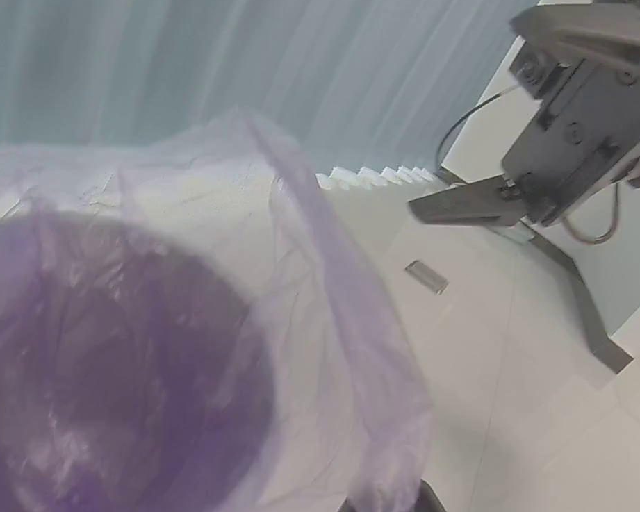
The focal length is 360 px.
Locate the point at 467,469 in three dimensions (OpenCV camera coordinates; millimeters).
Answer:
(208, 312, 440)

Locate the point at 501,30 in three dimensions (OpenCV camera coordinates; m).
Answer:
(0.798, -1.082, 1.414)

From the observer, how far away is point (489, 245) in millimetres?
1483

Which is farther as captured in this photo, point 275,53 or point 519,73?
point 275,53

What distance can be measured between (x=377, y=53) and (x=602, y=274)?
4.274 ft

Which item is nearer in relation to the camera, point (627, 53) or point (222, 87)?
point (627, 53)

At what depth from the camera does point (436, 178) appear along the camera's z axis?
206.1 centimetres

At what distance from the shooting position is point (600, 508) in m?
0.43

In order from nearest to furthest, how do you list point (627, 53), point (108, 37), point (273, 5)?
point (627, 53), point (108, 37), point (273, 5)

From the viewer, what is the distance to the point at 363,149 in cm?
129.4

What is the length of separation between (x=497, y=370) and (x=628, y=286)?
835 mm

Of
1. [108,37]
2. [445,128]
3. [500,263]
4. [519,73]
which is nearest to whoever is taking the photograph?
[519,73]

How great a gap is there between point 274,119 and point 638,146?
841mm

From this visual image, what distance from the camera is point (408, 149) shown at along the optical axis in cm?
159.8

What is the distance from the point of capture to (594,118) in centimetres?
13.5

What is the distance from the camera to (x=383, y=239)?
3.446 ft

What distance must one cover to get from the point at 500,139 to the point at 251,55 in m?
1.67

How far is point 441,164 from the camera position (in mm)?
2109

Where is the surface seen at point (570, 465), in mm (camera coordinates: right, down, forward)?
(469, 396, 508)

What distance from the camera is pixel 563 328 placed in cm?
107.3

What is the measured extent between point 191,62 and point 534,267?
1.60m

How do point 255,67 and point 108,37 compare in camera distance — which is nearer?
point 108,37

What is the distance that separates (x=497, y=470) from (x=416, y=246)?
0.76 meters
